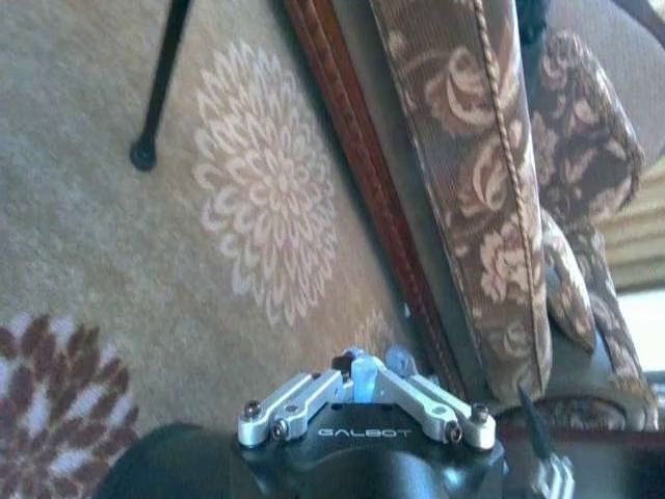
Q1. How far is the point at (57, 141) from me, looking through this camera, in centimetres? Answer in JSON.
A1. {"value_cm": 38.3}

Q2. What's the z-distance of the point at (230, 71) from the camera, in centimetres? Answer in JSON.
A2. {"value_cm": 63.1}

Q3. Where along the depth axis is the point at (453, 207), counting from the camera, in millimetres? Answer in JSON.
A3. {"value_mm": 750}

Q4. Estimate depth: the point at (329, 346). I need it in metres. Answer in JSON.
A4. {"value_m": 0.818}

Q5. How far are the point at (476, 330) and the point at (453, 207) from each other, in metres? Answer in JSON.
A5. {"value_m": 0.348}

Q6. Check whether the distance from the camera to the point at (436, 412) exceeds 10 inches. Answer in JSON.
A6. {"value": false}

